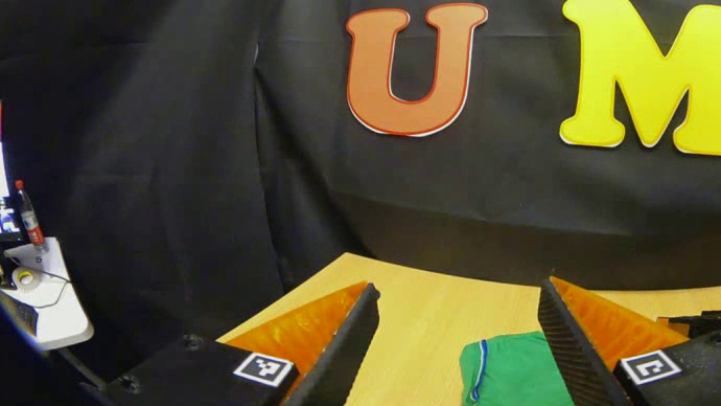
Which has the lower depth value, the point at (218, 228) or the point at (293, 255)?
The point at (218, 228).
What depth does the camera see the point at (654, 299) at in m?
0.438 meters.
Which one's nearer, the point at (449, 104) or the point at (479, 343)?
The point at (479, 343).
